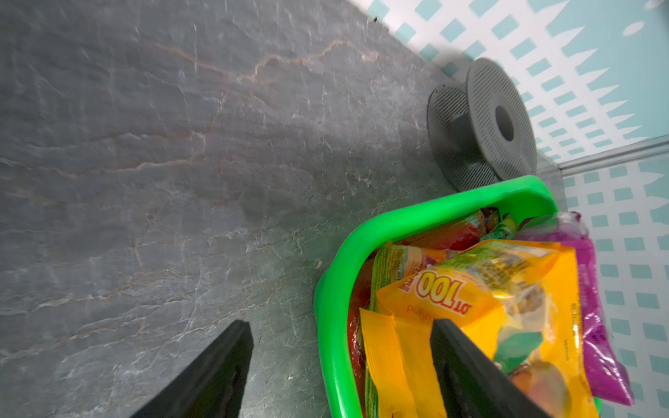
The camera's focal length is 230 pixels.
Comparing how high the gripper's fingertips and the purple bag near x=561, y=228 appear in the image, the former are lower.
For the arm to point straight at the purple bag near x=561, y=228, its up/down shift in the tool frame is 1.4 inches down.
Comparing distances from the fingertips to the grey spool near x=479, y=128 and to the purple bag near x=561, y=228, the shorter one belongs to the purple bag.
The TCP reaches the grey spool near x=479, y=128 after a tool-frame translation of 7.4 inches right, 1.2 inches up and 10.1 inches forward.
